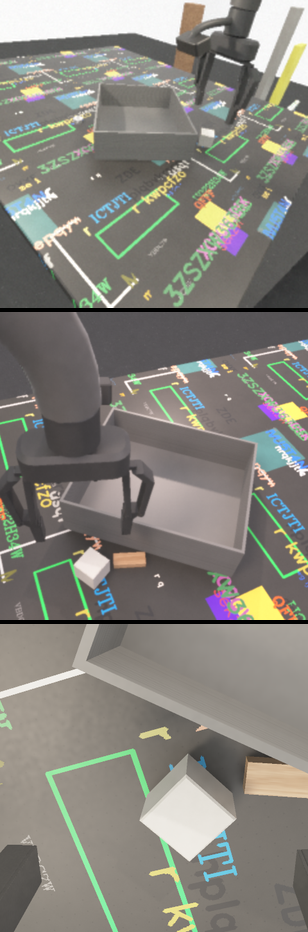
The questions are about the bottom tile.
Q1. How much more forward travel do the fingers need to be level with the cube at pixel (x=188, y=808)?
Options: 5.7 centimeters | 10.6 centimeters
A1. 5.7 centimeters

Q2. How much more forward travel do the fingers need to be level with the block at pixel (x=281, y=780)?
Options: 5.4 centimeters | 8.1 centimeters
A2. 8.1 centimeters

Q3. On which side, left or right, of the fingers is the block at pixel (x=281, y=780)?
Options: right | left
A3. right

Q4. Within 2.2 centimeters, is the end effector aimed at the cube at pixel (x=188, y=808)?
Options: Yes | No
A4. Yes

